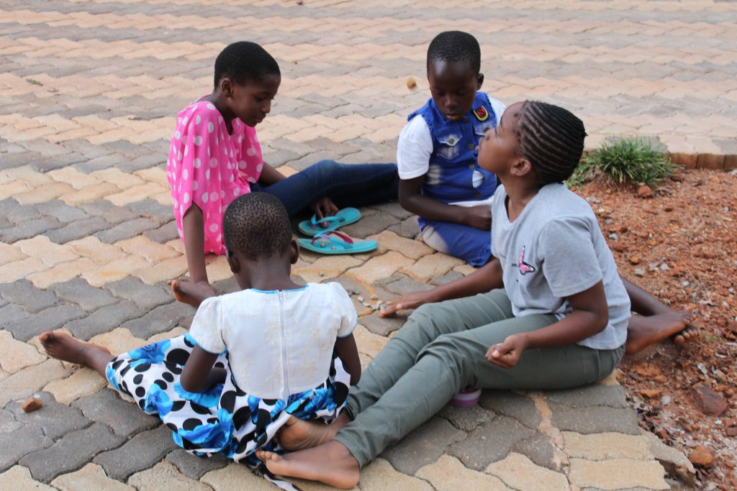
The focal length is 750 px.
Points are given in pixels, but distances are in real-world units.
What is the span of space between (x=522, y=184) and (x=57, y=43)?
20.3 ft

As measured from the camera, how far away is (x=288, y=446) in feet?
7.22

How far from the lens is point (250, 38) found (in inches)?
295

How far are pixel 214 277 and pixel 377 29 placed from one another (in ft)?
17.1

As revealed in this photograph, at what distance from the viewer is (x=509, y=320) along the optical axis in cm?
253

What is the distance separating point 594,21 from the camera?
26.7ft

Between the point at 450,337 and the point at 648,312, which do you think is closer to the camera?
the point at 450,337

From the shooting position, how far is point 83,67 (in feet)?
21.3

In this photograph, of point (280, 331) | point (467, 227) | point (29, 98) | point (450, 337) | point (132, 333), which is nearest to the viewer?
point (280, 331)

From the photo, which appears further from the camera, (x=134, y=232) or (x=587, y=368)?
(x=134, y=232)

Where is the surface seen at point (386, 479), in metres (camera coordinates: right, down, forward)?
(0.05, 0.69, 2.21)

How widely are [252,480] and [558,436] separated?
97 cm

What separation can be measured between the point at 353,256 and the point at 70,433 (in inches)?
62.1

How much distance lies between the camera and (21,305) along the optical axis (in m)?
3.09

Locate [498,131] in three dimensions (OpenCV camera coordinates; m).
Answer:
(0.43, -0.38, 2.48)

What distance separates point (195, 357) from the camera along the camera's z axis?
213cm

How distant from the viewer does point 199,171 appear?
3.14 m

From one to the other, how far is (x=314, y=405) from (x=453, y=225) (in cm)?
154

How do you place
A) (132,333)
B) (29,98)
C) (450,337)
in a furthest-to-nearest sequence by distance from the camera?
1. (29,98)
2. (132,333)
3. (450,337)

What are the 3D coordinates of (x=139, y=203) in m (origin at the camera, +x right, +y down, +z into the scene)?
(-1.22, -0.22, 4.04)

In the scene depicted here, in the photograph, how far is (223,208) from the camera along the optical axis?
334 cm

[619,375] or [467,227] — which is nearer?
[619,375]

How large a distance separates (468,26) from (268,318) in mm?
6475
